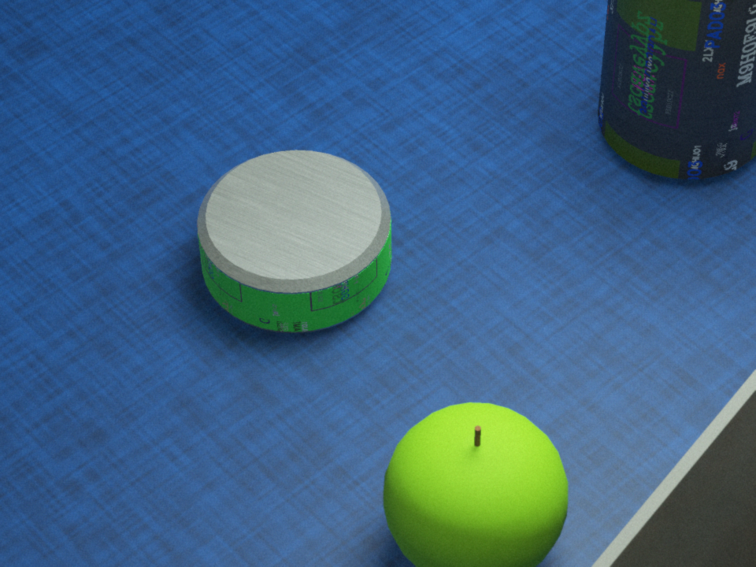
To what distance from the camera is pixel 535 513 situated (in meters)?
0.77

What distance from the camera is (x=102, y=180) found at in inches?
37.89

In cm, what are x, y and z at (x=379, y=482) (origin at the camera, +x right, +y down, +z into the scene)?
(0.1, 8.2, 84.7)

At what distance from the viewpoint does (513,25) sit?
3.374 ft

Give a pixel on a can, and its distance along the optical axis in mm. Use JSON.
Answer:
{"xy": [295, 241], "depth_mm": 888}

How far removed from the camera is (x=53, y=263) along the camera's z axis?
92.9 cm

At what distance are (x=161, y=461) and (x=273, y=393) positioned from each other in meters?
0.06

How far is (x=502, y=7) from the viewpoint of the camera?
1.04 meters

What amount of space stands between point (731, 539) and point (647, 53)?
25.5 centimetres

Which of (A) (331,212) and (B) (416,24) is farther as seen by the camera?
(B) (416,24)

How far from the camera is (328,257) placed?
882 millimetres

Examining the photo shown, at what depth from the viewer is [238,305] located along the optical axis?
0.89 m

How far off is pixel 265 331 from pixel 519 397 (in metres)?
0.12

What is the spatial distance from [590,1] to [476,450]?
34.2 cm

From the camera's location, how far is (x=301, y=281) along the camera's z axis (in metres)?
0.87

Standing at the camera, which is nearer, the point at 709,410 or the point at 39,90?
the point at 709,410

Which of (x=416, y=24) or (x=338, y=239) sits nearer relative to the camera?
(x=338, y=239)

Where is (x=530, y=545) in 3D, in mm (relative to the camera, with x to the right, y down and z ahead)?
(58, 99, 776)
